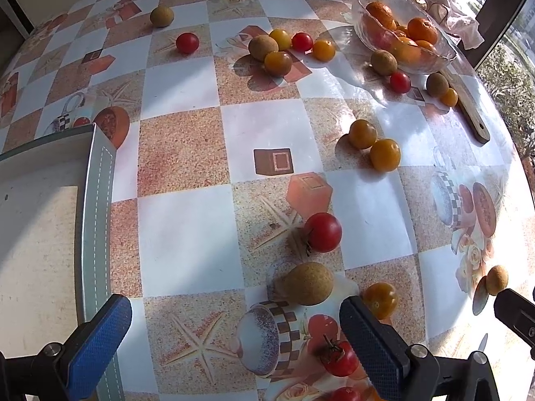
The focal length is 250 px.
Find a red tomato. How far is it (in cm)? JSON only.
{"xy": [322, 232], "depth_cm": 13.2}
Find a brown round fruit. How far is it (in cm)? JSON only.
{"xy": [306, 282], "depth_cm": 12.4}
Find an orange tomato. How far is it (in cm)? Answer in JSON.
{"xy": [380, 299], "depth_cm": 12.2}
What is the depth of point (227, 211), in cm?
15.6
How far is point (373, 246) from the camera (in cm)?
14.6
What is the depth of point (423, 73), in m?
0.165
